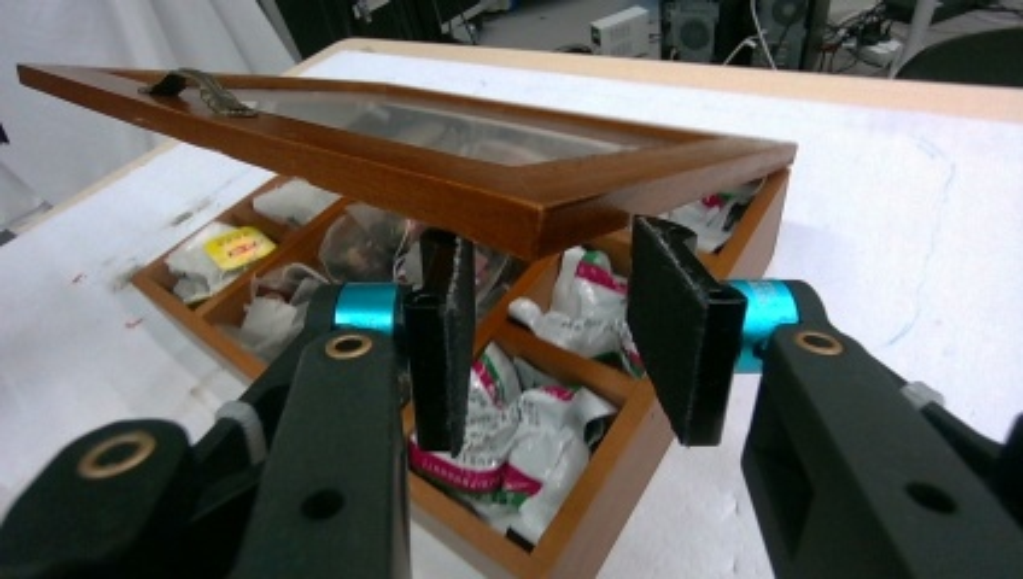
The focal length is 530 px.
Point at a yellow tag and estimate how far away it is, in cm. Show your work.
Pixel: (242, 247)
Opposite edges: (213, 260), (264, 234)
Size in the image = √((264 - 213)² + (260 - 234)²) = 57 px
Actual size ≈ 2.8 cm
Distance = focal length · actual size / size in the image = 530 · 2.8 / 57 = 26.0 cm
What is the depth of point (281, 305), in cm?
24.1
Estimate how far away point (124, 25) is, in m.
1.45
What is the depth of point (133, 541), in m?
0.04
